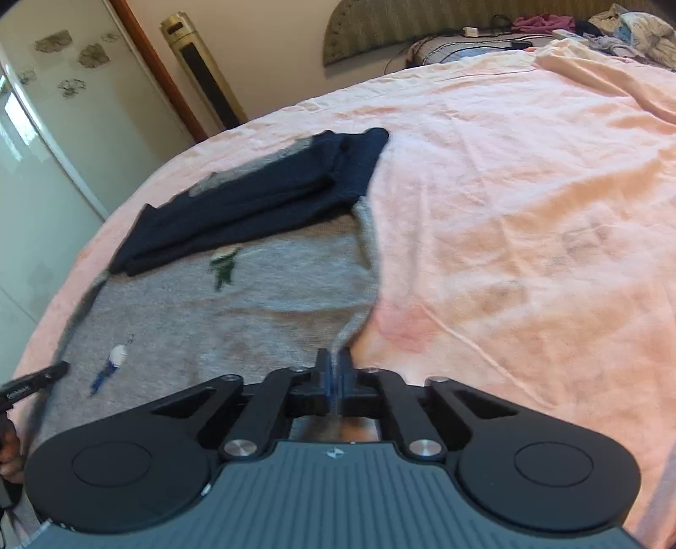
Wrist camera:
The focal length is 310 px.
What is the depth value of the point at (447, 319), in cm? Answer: 14.7
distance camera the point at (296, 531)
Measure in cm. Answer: 3.6
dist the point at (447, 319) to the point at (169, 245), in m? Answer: 0.304
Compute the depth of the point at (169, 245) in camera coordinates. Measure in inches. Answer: 12.6
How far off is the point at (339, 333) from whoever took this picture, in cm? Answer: 16.4
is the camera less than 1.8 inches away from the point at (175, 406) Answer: no
